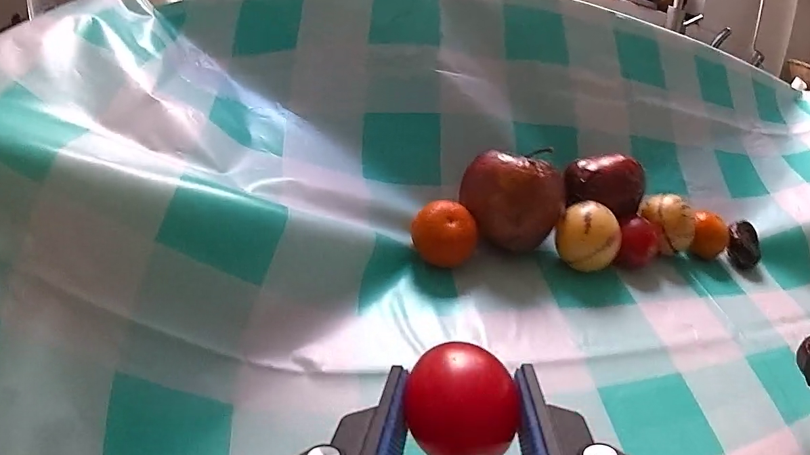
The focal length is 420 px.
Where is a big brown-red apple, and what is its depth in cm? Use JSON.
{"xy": [511, 200], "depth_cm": 24.2}
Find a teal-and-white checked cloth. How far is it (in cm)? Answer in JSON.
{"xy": [196, 236], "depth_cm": 15.0}
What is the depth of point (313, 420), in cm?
16.3
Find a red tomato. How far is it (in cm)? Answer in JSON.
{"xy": [462, 403], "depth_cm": 10.2}
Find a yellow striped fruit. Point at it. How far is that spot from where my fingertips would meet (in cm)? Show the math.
Where the fingertips would meet: pixel (463, 384), depth: about 13.1 cm
Yellow striped fruit: pixel (587, 236), depth: about 24.4 cm
Forward = object depth - fingertip depth = 24.4 - 13.1 = 11.3 cm
Right of the fingertips: about 7.5 cm
Down from the fingertips: about -5.8 cm
Total distance = sqrt(forward^2 + right^2 + down^2) = sqrt(11.3^2 + 7.5^2 + (-5.8)^2) = 14.8 cm
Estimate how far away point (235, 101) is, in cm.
23.9
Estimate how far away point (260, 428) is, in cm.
15.5
